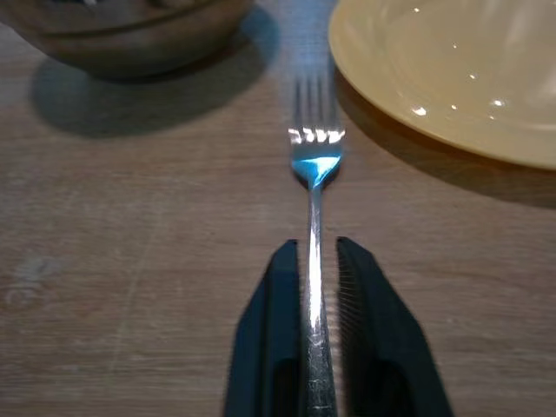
Guess how far the fork at x=314, y=160 is from the lens.
A: 23.8cm
B: 5.5cm
C: 8.9cm
D: 14.6cm
Answer: D: 14.6cm
By how much does the camera's distance to the spot at pixel x=32, y=254 exceed its distance to the spot at pixel x=380, y=319?
A: 10.9cm
B: 6.7cm
Answer: B: 6.7cm
Give the depth of the spot at pixel x=222, y=120 relative to the camera.
A: 17.8cm
B: 38.7cm
Answer: A: 17.8cm
